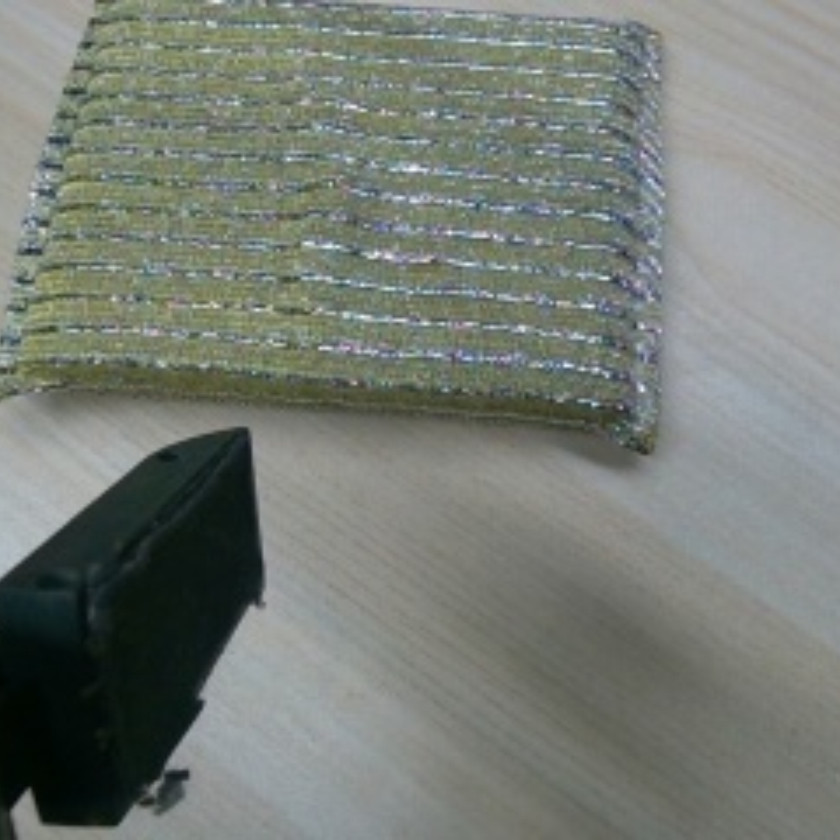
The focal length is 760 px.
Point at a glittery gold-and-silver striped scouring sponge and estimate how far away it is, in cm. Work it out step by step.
Pixel: (344, 225)
Edges: (34, 187), (658, 238)
Size in pixels = sqrt((658 - 34)^2 + (238 - 187)^2) = 626 px
True size: about 13.2 cm
Depth = focal length * true size / size in pixels = 760 * 13.2 / 626 = 16.0 cm
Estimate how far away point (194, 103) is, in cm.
16.4
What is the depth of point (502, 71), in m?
0.169
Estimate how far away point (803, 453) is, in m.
0.151
